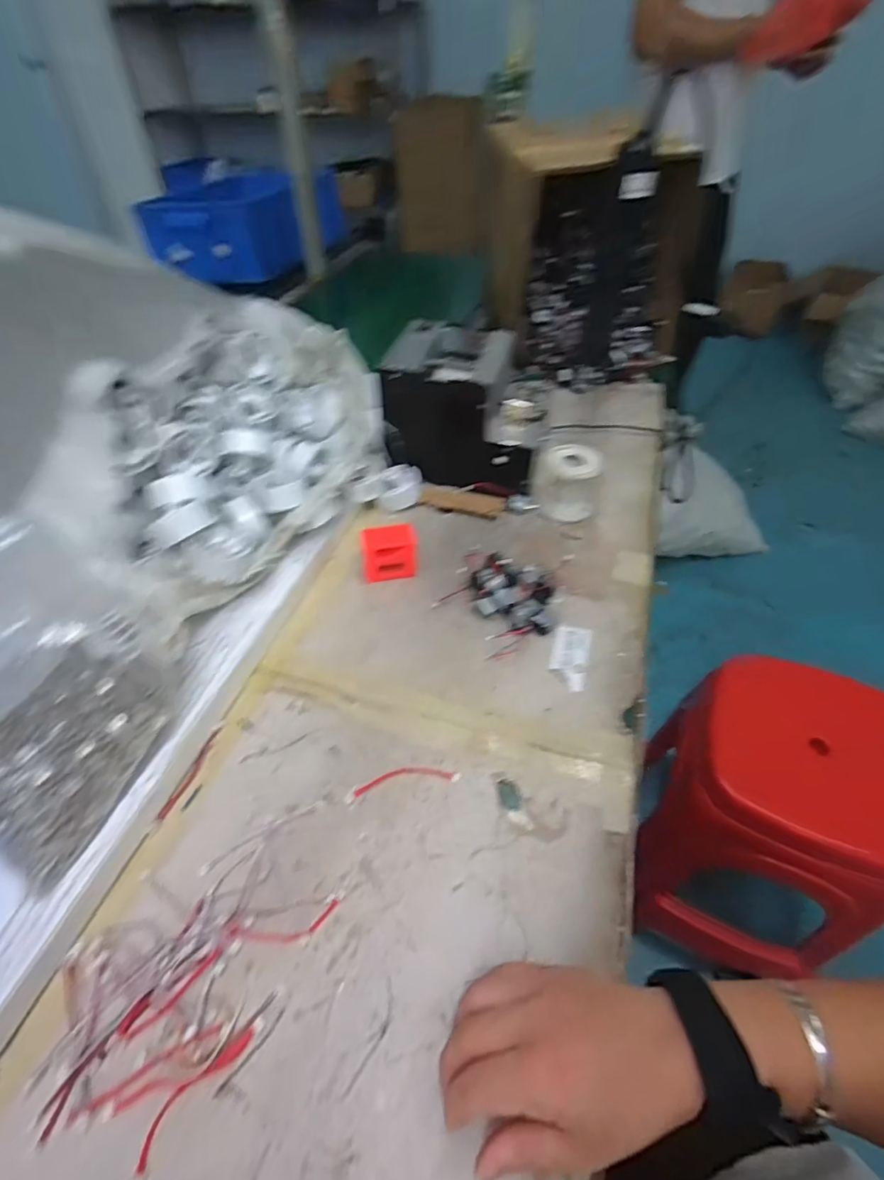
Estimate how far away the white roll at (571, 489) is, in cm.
60.4
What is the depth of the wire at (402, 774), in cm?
41.3
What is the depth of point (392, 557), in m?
0.53
